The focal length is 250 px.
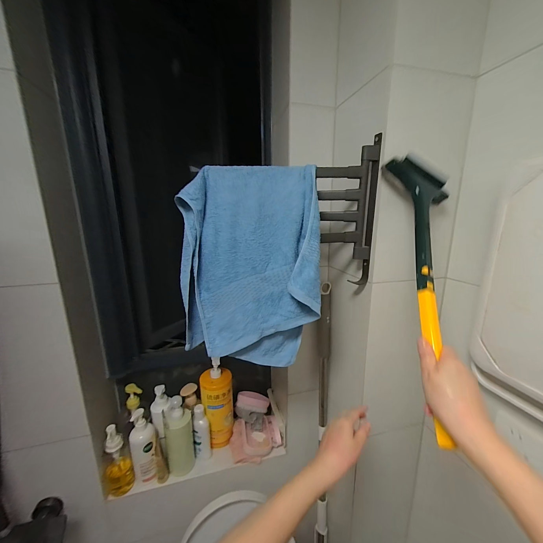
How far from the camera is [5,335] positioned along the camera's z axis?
1.736 feet

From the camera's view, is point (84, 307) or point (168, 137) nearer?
point (84, 307)

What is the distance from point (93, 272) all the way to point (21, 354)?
228mm

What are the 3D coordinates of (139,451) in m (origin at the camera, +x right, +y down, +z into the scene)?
(-0.368, 0.502, 0.687)

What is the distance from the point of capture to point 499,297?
16.76 inches

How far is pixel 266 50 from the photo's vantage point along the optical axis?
686mm

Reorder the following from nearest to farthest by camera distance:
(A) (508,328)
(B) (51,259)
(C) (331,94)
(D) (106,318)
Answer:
(A) (508,328), (B) (51,259), (C) (331,94), (D) (106,318)

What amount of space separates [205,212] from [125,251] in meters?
0.426

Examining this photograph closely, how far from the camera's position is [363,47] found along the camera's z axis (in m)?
0.564

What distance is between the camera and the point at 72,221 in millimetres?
605

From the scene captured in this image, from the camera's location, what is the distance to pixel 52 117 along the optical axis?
0.564 meters

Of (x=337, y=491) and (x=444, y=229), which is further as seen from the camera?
(x=337, y=491)

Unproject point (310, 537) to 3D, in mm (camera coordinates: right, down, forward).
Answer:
(142, 967, 897)

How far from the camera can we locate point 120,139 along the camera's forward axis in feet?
2.351

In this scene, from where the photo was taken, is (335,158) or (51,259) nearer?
(51,259)

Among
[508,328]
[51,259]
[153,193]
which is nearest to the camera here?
[508,328]

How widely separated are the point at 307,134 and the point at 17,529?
3.839 ft

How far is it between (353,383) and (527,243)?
17.83 inches

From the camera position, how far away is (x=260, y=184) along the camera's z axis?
46.8 cm

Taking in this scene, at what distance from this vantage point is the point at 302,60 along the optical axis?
566 mm

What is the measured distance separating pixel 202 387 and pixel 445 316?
70.5cm

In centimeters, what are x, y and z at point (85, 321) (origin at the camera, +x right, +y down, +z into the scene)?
(-49.1, 13.1, 65.2)

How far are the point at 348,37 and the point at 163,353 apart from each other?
40.91 inches
